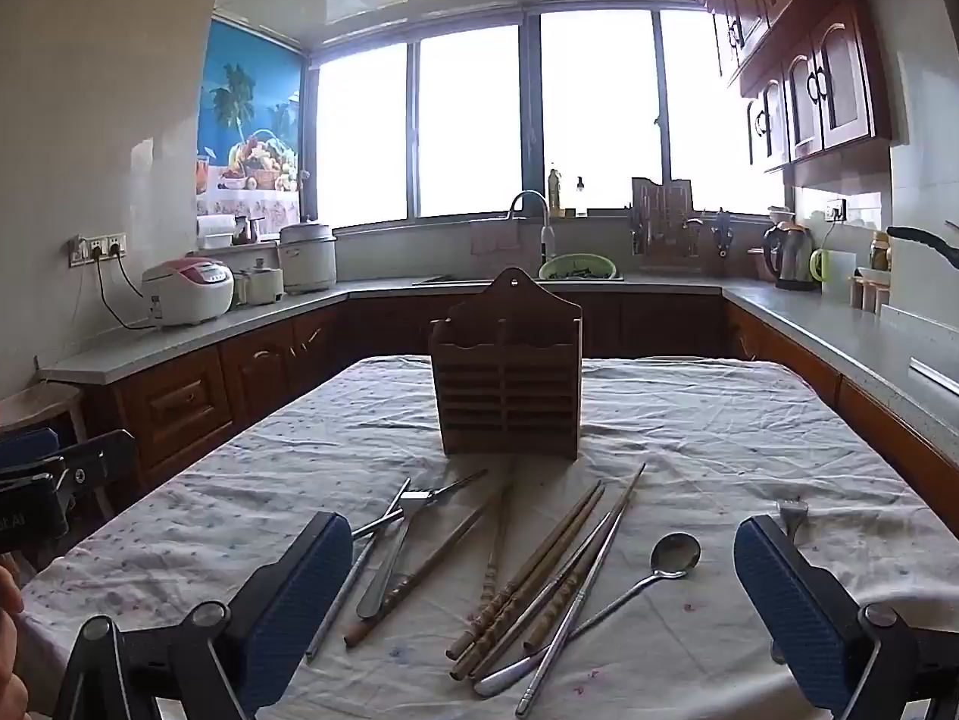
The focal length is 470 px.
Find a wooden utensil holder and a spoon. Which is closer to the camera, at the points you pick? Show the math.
Wooden utensil holder: at (507, 349), depth ≈ 44.0 cm
Spoon: at (675, 554), depth ≈ 29.3 cm
Compare the depths: 29.3 < 44.0
Answer: spoon
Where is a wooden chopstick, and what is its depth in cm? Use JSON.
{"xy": [566, 530], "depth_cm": 34.5}
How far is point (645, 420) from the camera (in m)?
0.549
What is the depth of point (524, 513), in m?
0.370
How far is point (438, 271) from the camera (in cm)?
221.1
